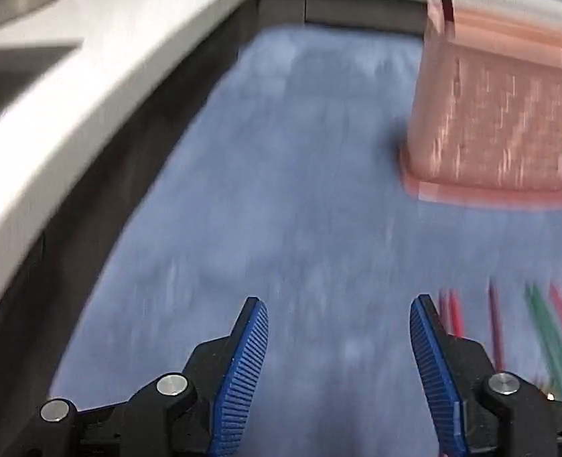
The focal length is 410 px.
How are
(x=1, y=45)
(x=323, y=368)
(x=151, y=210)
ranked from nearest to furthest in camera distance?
(x=323, y=368) → (x=151, y=210) → (x=1, y=45)

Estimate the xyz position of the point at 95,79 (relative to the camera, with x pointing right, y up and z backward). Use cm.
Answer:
(-18.6, 14.0, -35.6)

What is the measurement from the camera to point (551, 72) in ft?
0.716

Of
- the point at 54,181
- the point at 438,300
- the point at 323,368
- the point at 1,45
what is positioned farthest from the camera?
the point at 1,45

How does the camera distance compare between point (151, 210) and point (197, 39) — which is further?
point (197, 39)

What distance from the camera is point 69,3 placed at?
1.797 ft

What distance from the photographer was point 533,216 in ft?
1.017

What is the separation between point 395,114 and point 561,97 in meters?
0.192

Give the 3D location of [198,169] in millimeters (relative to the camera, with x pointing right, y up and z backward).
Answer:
(-74, 51, -361)

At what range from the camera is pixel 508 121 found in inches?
10.16

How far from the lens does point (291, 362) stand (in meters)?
0.248

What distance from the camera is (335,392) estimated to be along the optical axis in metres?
0.234

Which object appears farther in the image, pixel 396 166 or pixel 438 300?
pixel 396 166

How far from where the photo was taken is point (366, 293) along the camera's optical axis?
0.907ft

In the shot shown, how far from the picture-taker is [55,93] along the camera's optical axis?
345mm

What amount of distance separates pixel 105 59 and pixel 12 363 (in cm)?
30.9

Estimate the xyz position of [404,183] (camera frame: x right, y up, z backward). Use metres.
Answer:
(0.104, 0.038, -0.336)

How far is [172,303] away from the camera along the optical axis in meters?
0.279

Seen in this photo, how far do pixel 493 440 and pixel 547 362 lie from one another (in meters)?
0.225

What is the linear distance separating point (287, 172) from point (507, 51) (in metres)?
0.205

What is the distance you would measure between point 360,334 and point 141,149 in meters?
0.319

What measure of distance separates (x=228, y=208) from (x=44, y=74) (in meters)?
0.267

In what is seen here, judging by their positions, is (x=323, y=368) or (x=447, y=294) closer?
(x=323, y=368)
